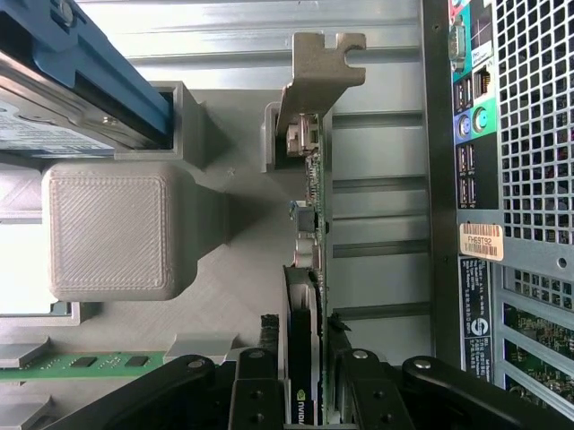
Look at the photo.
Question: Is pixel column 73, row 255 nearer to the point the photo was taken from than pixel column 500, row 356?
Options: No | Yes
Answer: Yes

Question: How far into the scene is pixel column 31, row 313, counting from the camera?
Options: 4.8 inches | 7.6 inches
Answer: 7.6 inches

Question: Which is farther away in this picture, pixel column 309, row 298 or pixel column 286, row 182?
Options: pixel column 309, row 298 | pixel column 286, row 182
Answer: pixel column 286, row 182

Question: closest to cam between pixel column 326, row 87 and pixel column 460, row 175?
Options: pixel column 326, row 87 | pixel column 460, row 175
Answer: pixel column 326, row 87

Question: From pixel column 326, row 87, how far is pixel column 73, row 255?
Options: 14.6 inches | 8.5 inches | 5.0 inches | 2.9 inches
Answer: 2.9 inches

